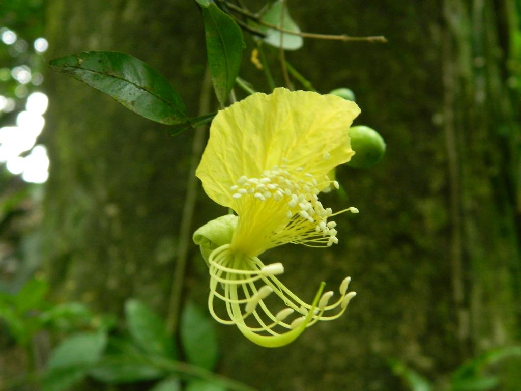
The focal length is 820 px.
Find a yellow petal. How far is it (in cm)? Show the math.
Pixel: (276, 139)
Opposite edges: (200, 163), (358, 111)
Apparent size = √((358 − 200)² + (163 − 111)²) = 166 px
Physical size ≈ 4.5 cm
Distance from the camera = focal length × physical size / apparent size = 820 × 4.5 / 166 = 22.2 cm
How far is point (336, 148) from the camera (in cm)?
22.8
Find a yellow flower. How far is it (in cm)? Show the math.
Pixel: (270, 204)
Opposite edges: (252, 340), (287, 90)
Apparent size = √((287 − 252)² + (340 − 90)²) = 252 px
Physical size ≈ 7.0 cm
Distance from the camera = focal length × physical size / apparent size = 820 × 7.0 / 252 = 22.8 cm
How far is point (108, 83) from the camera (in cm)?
21.2
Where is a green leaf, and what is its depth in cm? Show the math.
Pixel: (126, 83)
Opposite edges: (54, 59), (185, 113)
Apparent size = √((185 − 54)² + (113 − 59)²) = 142 px
Physical size ≈ 3.7 cm
Distance from the camera = focal length × physical size / apparent size = 820 × 3.7 / 142 = 21.4 cm
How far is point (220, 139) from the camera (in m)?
0.218
